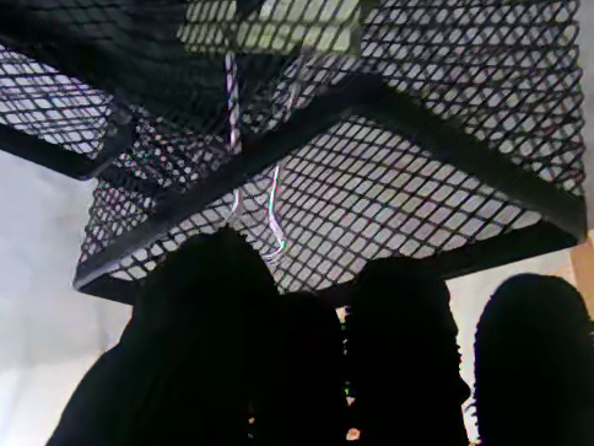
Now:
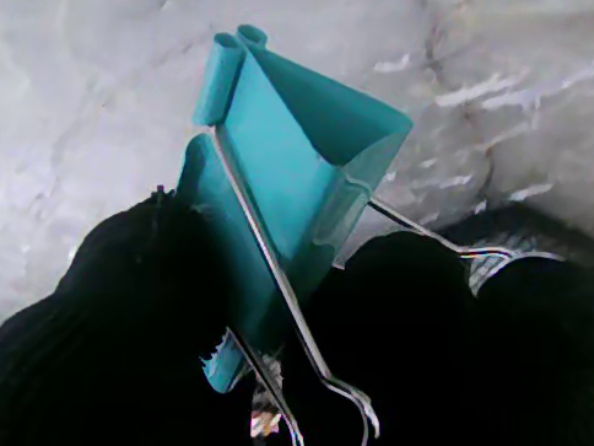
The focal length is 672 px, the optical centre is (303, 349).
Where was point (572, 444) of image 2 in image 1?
moved
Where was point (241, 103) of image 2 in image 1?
out of view
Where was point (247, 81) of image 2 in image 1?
out of view
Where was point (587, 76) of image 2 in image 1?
out of view
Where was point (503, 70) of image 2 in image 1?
out of view
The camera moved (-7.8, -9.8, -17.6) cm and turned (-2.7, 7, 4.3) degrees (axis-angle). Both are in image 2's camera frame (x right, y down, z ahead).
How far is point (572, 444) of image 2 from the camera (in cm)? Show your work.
Same point in image 1: it moved, so can't triangulate
Depth: about 8.3 cm
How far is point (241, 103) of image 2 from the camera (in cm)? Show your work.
Same point in image 1: out of view, so can't triangulate
Depth: about 9.0 cm
